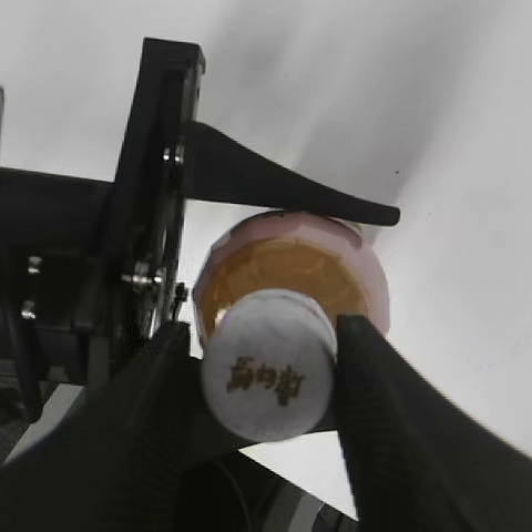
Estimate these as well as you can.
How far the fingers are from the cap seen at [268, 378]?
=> Roughly 0.011 m
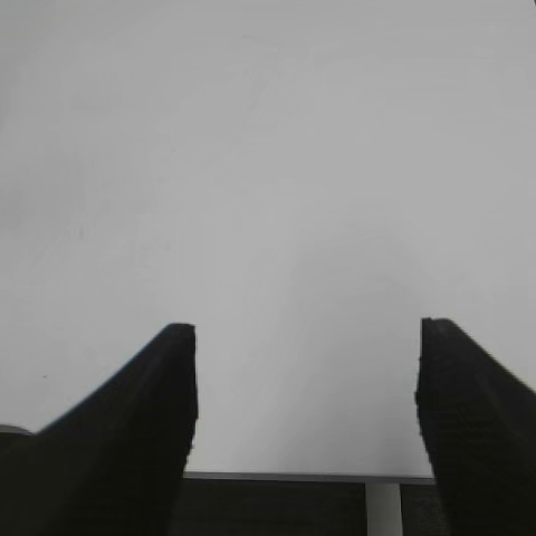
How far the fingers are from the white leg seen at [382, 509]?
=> Roughly 0.297 m
